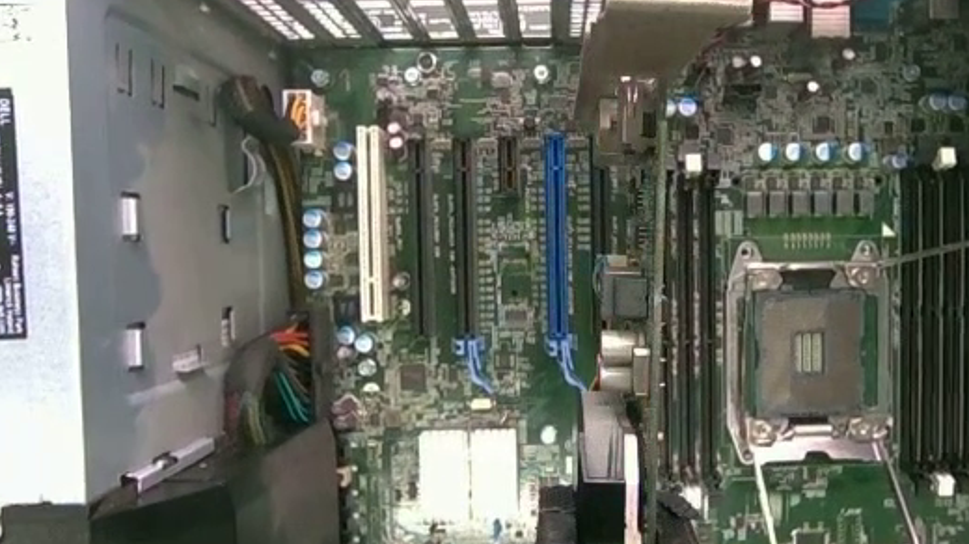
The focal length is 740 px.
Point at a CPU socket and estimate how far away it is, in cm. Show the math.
Location: (805, 321)
Edge pixels: (807, 263), (807, 453)
Span in the image = 453 - 263 = 190 px
Actual span ≈ 8.6 cm
Depth = focal length * actual span / span in the image = 740 * 8.6 / 190 = 33.5 cm
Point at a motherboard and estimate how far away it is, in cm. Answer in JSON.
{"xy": [491, 256], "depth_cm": 33.4}
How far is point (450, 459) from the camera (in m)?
0.331
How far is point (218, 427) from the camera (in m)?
0.263
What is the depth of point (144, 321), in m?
0.220
